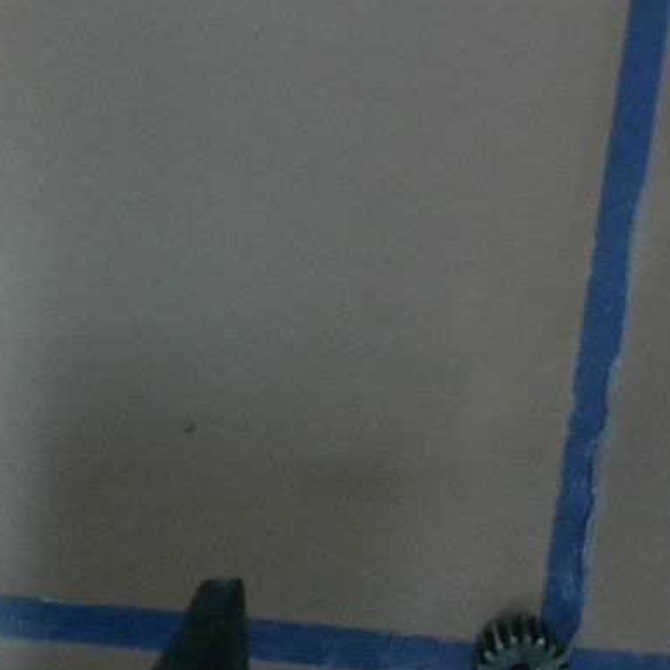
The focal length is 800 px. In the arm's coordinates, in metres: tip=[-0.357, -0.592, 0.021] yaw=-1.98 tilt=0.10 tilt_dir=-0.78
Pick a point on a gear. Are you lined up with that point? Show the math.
Gear: pixel (518, 663)
Where the gripper would land: (472, 546)
Offset right in the image: about 0.011 m
Offset up in the image: about -0.027 m
Image right, in the arm's axes = (cos(yaw), sin(yaw)) = (cos(-1.98), sin(-1.98)) = (-0.398, -0.917)
Image up, in the arm's axes = (-sin(yaw), cos(yaw)) = (0.917, -0.398)
Move = offset right * image right + offset up * image up = 0.011 * (-0.398, -0.917) + (-0.027) * (0.917, -0.398) = (-0.029, 0.001) m
New position = tip + move = (-0.357, -0.592) + (-0.029, 0.001) = (-0.386, -0.591) m
Length of the move = sqrt((-0.029)^2 + 0.001^2) = 0.029 m
Lined up (within 0.02 m)? 0.029 >= 0.02, so no
